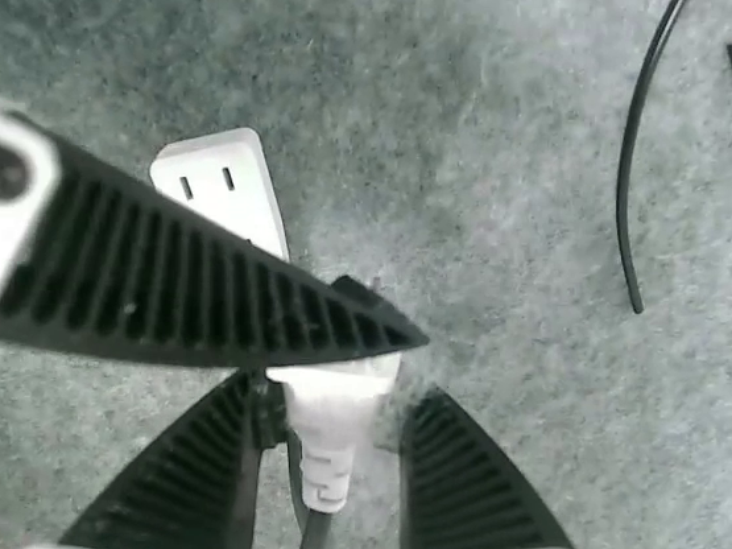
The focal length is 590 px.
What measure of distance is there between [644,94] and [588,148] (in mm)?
24

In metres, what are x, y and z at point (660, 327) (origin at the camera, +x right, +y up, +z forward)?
(0.111, -0.020, 0.225)

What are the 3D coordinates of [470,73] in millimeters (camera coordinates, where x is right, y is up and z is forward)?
(32, 62, 184)

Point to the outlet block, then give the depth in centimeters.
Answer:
(224, 189), 16.9 centimeters

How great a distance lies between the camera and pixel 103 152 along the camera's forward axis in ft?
0.594

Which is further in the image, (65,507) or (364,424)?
(65,507)

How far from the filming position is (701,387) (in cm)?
23.7

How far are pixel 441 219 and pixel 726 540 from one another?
210mm

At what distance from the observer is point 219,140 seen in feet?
0.556

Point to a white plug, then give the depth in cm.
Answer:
(327, 434), 11.4 cm

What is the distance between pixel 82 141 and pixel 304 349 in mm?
132

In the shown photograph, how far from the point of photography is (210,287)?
0.251ft

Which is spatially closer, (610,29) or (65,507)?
(610,29)

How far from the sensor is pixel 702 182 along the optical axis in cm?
20.6

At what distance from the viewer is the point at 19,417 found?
21.0 cm

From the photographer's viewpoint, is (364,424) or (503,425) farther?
(503,425)

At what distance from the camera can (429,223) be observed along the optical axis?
0.200 m

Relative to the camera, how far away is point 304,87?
18.0 cm
